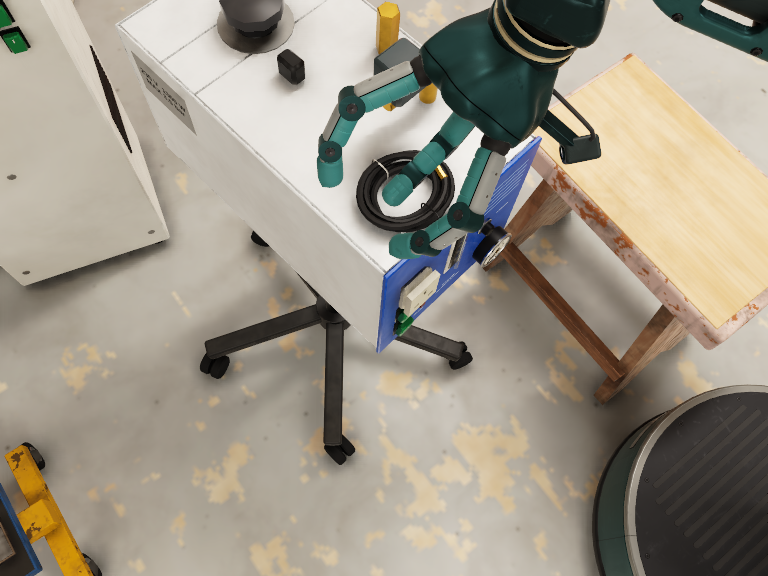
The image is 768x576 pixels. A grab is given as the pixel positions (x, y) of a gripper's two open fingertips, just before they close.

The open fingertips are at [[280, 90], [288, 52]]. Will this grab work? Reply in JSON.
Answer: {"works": true}

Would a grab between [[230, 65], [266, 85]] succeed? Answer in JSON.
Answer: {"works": false, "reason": "misses"}

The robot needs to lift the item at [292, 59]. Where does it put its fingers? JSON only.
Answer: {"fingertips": [[277, 83], [306, 62]]}

